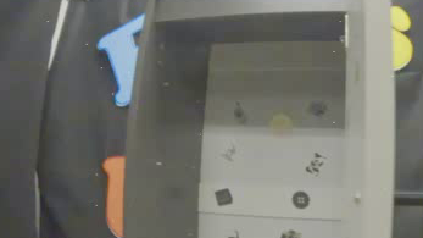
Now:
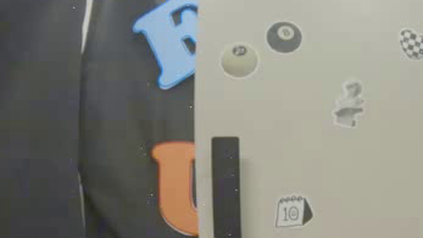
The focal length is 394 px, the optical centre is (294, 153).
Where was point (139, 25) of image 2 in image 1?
[103, 42]
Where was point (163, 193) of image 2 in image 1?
[110, 203]
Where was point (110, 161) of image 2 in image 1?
[64, 170]
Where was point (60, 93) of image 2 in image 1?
[25, 103]
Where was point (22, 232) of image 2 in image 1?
out of view
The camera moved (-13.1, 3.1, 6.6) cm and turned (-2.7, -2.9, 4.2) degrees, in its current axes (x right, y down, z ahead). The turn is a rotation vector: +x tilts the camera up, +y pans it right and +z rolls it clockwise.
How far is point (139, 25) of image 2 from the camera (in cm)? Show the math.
In image 1: (103, 42)
Lens distortion: too large to triangulate
Estimated depth ≈ 113.4 cm
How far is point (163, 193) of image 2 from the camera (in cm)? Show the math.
In image 1: (110, 203)
Lens distortion: too large to triangulate
Estimated depth ≈ 104.6 cm
